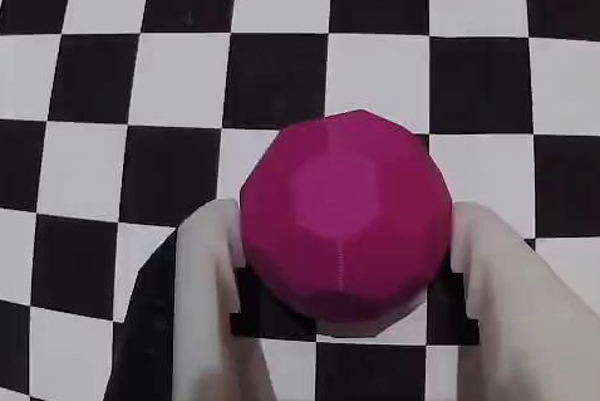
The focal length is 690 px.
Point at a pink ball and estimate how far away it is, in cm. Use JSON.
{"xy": [348, 203], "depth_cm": 10.4}
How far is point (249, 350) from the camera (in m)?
0.12
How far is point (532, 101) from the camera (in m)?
0.14
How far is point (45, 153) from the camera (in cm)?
12.9
